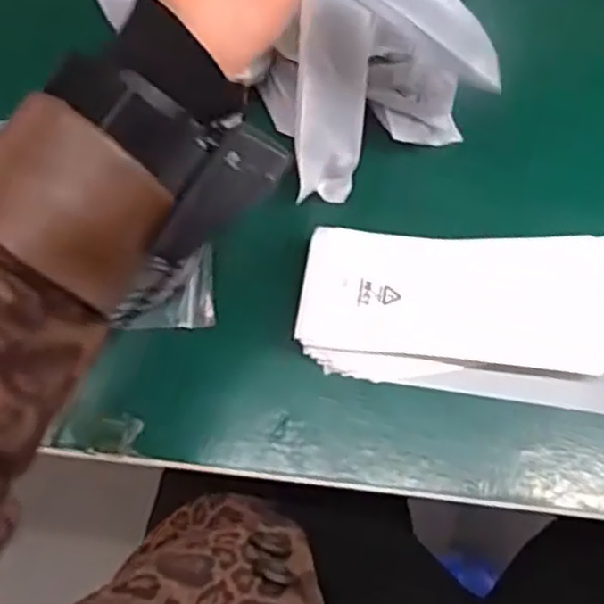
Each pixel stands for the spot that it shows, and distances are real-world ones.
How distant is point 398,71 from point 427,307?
0.154 metres

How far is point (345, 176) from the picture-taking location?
455 millimetres

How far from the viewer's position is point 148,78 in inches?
11.27

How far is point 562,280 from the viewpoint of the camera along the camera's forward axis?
41.2cm

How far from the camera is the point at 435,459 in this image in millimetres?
415

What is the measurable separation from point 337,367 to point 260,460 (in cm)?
6.7

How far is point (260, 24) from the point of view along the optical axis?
302 millimetres

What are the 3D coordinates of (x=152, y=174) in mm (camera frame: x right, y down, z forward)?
(-61, -55, 304)

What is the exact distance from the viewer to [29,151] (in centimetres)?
29.3

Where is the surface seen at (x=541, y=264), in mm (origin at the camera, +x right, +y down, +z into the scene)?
(147, -23, 418)

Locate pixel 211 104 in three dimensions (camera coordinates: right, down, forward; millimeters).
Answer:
(-39, -88, 312)

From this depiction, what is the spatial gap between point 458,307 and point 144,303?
0.187m

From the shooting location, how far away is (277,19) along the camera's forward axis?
0.309 meters

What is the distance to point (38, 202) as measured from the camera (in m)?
0.282

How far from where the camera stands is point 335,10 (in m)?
0.417
